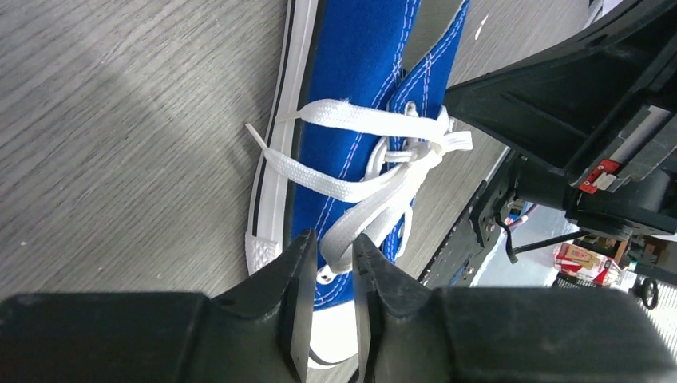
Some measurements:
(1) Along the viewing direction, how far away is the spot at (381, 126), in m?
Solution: About 0.140 m
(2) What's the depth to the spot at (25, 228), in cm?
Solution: About 11.5 cm
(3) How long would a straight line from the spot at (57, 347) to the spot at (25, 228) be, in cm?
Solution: About 11.8 cm
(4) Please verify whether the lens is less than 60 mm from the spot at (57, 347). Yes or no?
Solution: Yes
